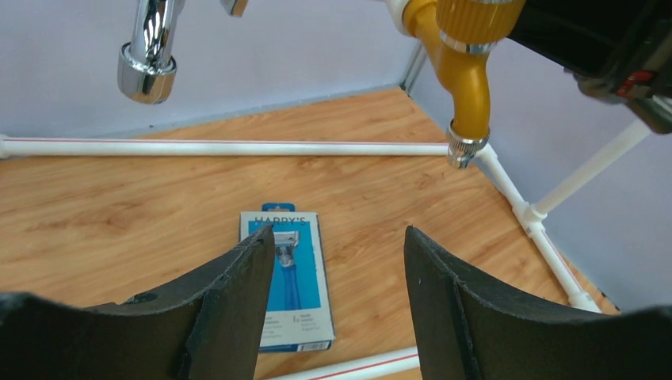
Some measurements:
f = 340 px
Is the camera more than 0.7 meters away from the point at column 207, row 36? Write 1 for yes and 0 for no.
0
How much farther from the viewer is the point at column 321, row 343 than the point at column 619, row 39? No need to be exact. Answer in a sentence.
I'd say 0.26 meters.
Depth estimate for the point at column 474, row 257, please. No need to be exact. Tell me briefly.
Approximately 0.60 meters.
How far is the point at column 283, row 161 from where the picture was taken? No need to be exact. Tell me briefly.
Roughly 0.62 meters from the viewpoint.
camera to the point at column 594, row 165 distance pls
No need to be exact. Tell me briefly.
Somewhere near 0.54 meters.
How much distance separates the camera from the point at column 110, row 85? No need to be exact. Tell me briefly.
Estimated at 0.52 meters.
